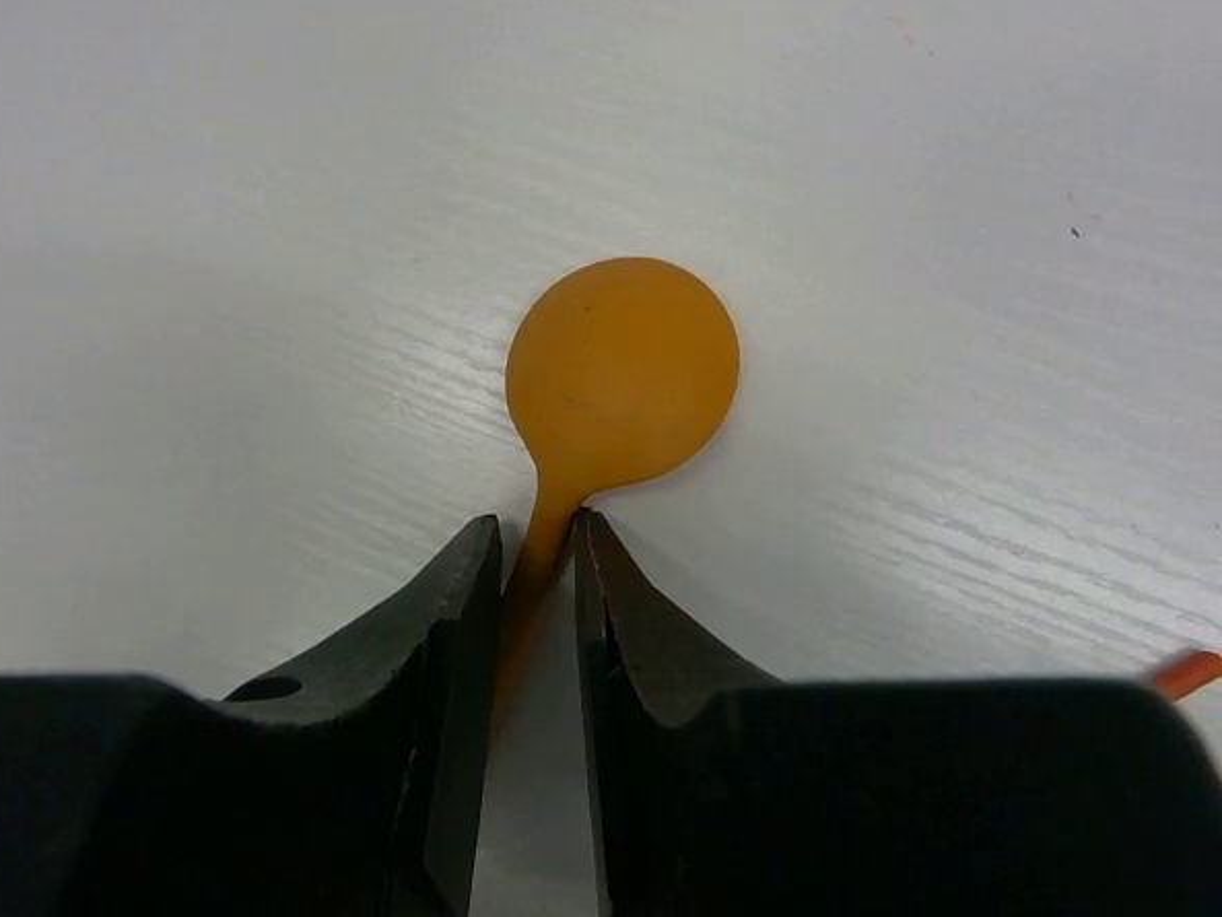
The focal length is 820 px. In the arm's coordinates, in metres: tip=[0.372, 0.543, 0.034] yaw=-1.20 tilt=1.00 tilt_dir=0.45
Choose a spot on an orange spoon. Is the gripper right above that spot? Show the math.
Orange spoon: at (625, 359)
Going straight down, the gripper lands at: (538, 533)
Gap right in the image ≈ 0.017 m
Gap up in the image ≈ 0.029 m
Image right, in the arm's axes = (cos(yaw), sin(yaw)) = (cos(-1.20), sin(-1.20)) = (0.362, -0.932)
Image up, in the arm's axes = (-sin(yaw), cos(yaw)) = (0.932, 0.362)
Move = gap right × image right + gap up × image up = 0.017 × (0.362, -0.932) + 0.029 × (0.932, 0.362) = (0.033, -0.005) m
Goal = tip + move = (0.372, 0.543) + (0.033, -0.005) = (0.405, 0.538) m
Length of the move = √(0.033² + (-0.005)²) = 0.033 m
Lined up (within 0.02 m)? 0.033 ≥ 0.02, so no
